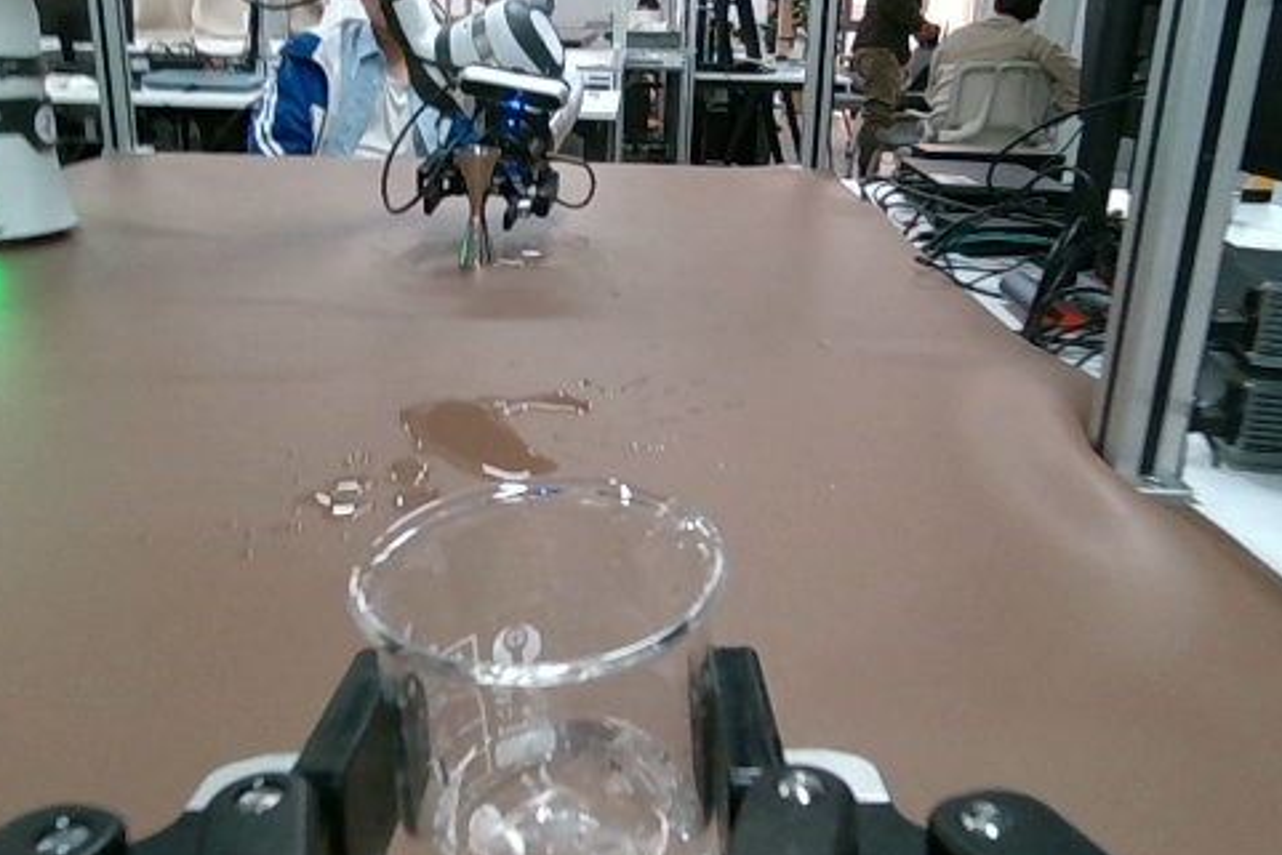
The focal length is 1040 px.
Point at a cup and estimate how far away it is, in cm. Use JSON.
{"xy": [534, 613], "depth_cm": 16.2}
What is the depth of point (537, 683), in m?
0.123
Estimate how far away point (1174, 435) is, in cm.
58.9
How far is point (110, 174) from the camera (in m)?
1.517
